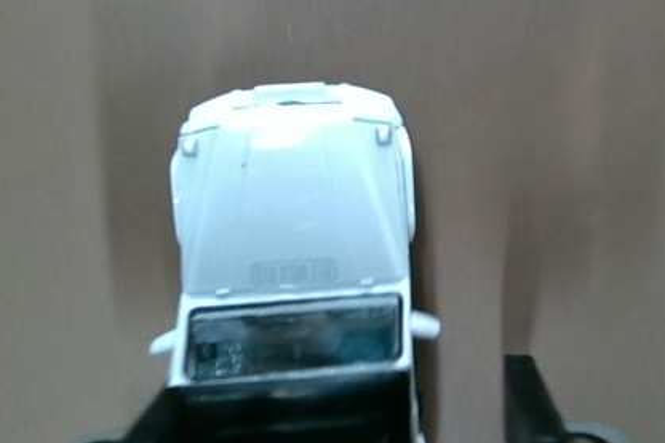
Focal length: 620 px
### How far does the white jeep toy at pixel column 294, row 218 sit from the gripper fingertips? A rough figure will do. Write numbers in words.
Two inches.

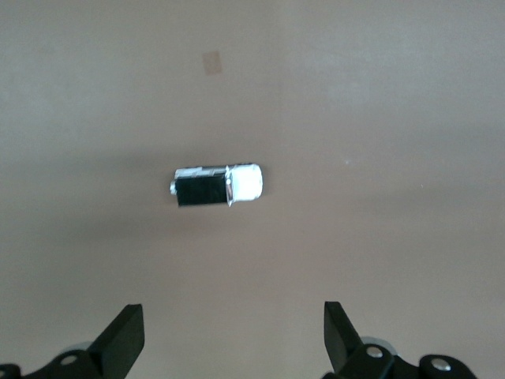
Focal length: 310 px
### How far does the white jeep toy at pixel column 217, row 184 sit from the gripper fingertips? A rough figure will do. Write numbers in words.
Eleven inches.

